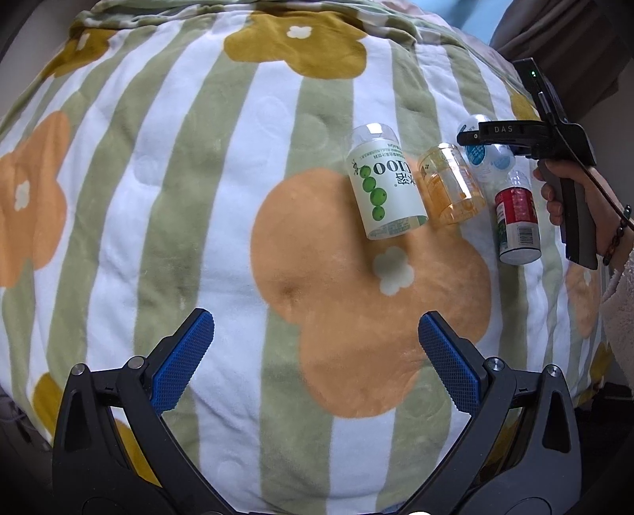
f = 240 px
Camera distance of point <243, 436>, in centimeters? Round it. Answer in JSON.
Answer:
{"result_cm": 18}
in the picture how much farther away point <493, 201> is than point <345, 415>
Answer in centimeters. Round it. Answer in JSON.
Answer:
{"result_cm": 9}
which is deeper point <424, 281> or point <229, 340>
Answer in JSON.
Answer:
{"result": "point <424, 281>"}
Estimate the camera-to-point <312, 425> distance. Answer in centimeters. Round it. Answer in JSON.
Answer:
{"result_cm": 19}
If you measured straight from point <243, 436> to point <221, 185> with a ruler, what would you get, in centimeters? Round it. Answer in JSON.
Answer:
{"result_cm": 26}
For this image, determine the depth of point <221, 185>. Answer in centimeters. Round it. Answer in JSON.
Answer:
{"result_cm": 24}
